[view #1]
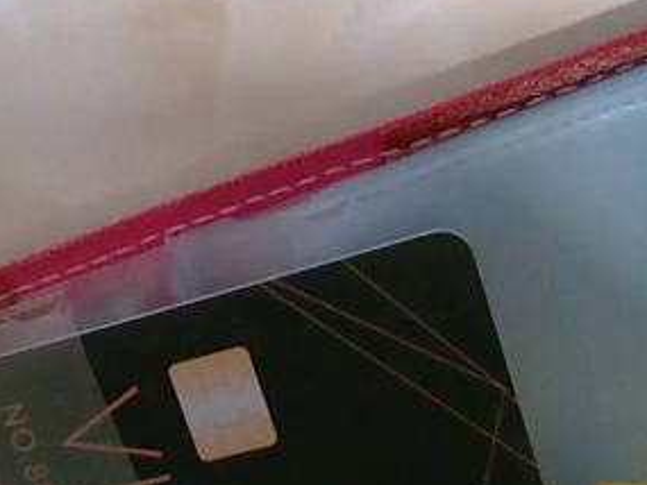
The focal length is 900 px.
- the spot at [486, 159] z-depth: 9.4 cm
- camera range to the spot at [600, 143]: 9.4 cm
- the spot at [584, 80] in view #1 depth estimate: 9.4 cm
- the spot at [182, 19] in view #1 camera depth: 9.2 cm
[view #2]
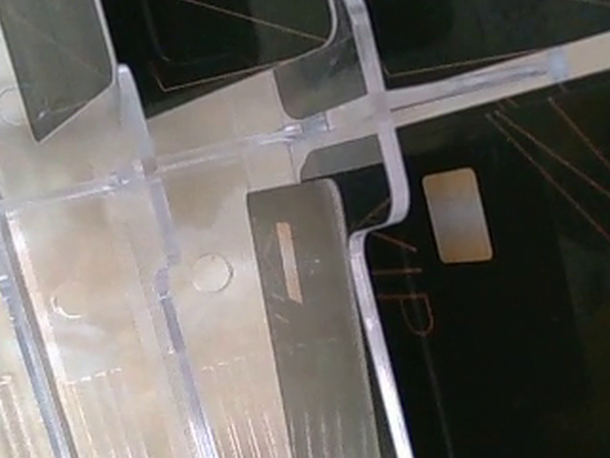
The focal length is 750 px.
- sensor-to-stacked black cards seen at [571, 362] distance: 7.9 cm
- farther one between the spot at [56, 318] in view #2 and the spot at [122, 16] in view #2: the spot at [56, 318] in view #2
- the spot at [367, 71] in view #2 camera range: 8.5 cm
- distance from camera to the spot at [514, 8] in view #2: 8.3 cm
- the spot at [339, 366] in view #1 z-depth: 9.2 cm
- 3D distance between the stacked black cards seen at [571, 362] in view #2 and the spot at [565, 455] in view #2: 1.2 cm
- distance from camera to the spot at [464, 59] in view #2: 8.9 cm
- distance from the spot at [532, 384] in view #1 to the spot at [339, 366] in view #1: 2.1 cm
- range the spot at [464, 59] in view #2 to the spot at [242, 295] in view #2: 9.7 cm
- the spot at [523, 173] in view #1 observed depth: 9.4 cm
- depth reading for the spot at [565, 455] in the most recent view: 8.3 cm
